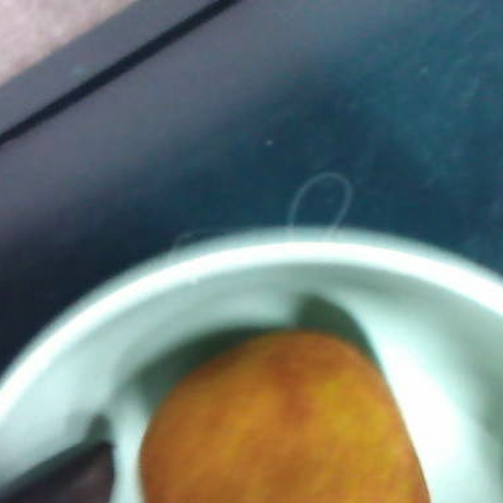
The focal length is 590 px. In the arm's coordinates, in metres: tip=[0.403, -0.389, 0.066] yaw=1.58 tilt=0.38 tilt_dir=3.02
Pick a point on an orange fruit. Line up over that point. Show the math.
Orange fruit: at (285, 482)
Where the gripper would land: (318, 454)
Offset right in the picture ≈ -0.007 m
Offset up in the picture ≈ -0.001 m
Picture right, in the arm's axes = (cos(yaw), sin(yaw)) = (cos(1.58), sin(1.58)) = (-0.009, 1.000)
Picture up, in the arm's axes = (-sin(yaw), cos(yaw)) = (-1.000, -0.009)
Move = offset right × picture right + offset up × picture up = -0.007 × (-0.009, 1.000) + (-0.001) × (-1.000, -0.009) = (0.001, -0.007) m
Goal = tip + move = (0.403, -0.389) + (0.001, -0.007) = (0.404, -0.396) m
Length of the move = √(0.001² + (-0.007)²) = 0.007 m
Lined up before the move (within 0.02 m)? 0.007 < 0.02, so yes
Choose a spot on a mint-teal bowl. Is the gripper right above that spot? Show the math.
Mint-teal bowl: at (317, 254)
Where the gripper would land: (318, 454)
Offset right in the picture ≈ 0.000 m
Offset up in the picture ≈ 0.042 m
Picture right, in the arm's axes = (cos(yaw), sin(yaw)) = (cos(1.58), sin(1.58)) = (-0.009, 1.000)
Picture up, in the arm's axes = (-sin(yaw), cos(yaw)) = (-1.000, -0.009)
Move = offset right × picture right + offset up × picture up = 0.000 × (-0.009, 1.000) + 0.042 × (-1.000, -0.009) = (-0.042, 0.000) m
Goal = tip + move = (0.403, -0.389) + (-0.042, 0.000) = (0.361, -0.389) m
Length of the move = √((-0.042)² + 0.000²) = 0.042 m
Lined up (within 0.02 m)? 0.042 ≥ 0.02, so no
